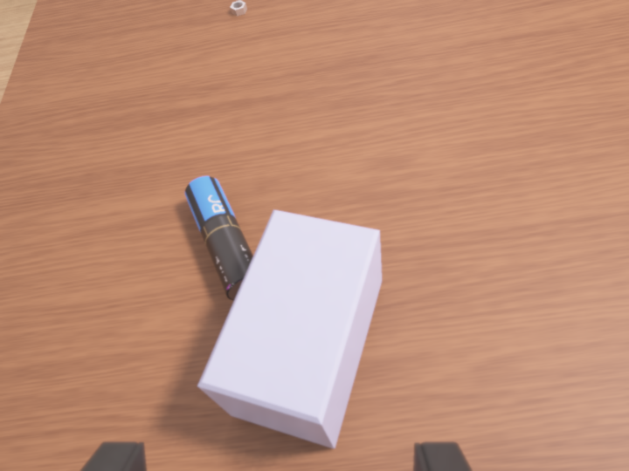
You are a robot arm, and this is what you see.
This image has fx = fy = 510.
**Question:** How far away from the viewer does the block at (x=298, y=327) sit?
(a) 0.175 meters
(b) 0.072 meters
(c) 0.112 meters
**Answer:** (a) 0.175 meters

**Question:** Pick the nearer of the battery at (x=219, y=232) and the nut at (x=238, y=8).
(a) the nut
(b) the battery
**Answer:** (b) the battery

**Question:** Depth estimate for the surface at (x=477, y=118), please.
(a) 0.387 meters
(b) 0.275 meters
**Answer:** (b) 0.275 meters

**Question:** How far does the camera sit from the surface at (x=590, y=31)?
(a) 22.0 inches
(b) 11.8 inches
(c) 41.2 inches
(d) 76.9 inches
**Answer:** (b) 11.8 inches

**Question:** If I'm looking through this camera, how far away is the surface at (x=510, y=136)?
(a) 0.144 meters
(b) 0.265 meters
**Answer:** (b) 0.265 meters

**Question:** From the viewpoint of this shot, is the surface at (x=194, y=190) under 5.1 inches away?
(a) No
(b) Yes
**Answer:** (a) No

